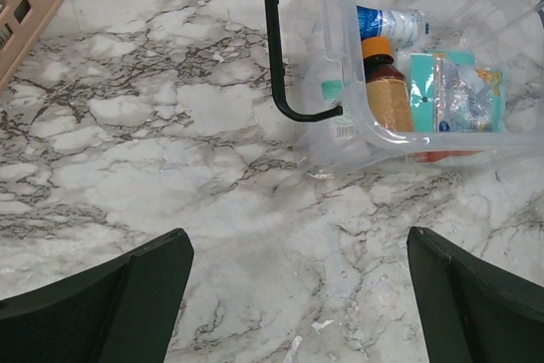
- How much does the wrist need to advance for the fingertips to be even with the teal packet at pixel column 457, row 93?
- 7.5 inches
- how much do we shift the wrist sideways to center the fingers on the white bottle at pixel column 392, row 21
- Right 2.8 inches
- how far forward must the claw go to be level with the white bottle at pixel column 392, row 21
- 9.3 inches
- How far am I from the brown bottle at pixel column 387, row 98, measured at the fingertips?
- 7.4 inches
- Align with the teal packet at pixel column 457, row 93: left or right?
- Right
